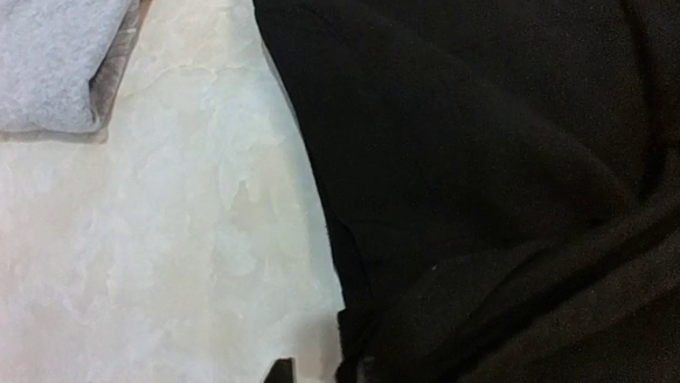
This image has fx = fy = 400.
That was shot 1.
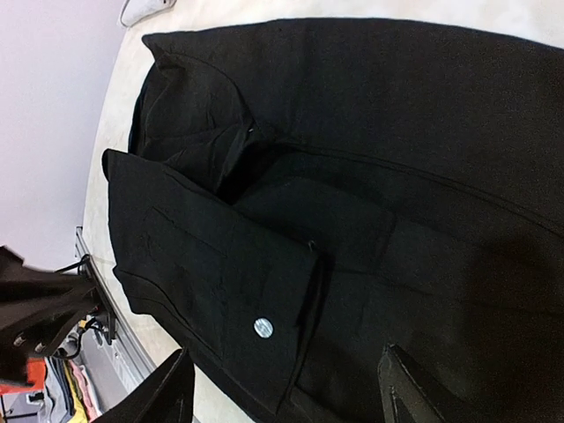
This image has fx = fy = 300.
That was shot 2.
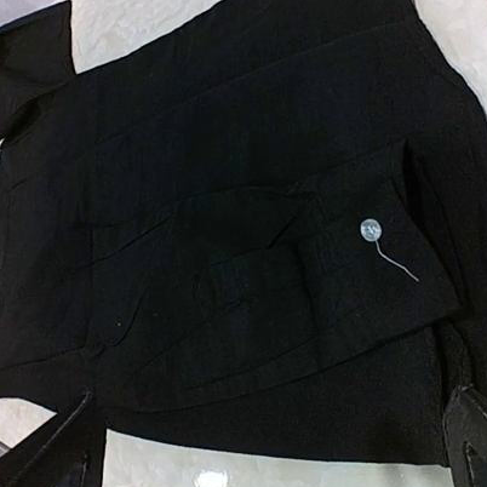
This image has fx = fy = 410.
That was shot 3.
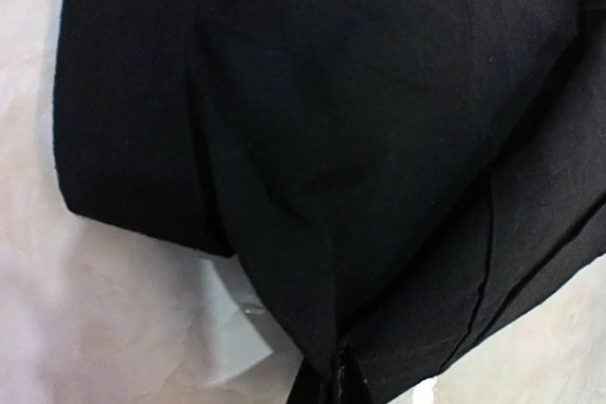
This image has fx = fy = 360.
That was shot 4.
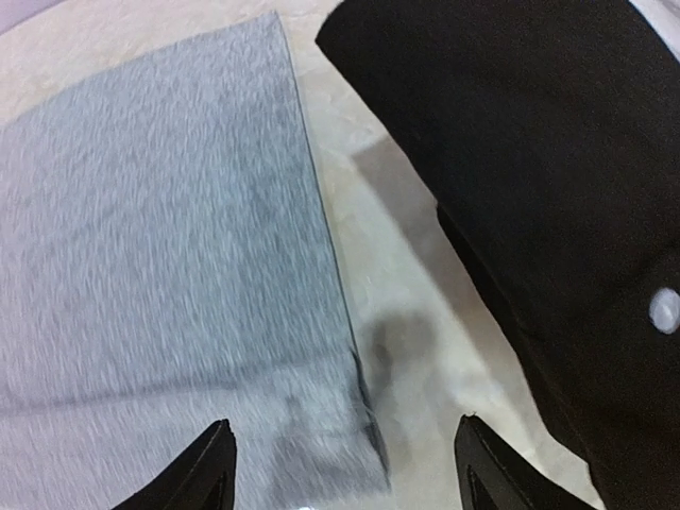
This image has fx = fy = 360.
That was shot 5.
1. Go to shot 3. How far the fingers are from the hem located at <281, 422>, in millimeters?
149
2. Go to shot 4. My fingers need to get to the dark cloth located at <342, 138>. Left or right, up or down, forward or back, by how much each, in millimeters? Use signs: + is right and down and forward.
(+3, -54, +31)
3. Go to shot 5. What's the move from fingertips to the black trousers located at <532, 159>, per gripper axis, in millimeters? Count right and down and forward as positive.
(+49, -74, +24)
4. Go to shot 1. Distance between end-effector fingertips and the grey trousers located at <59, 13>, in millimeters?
250
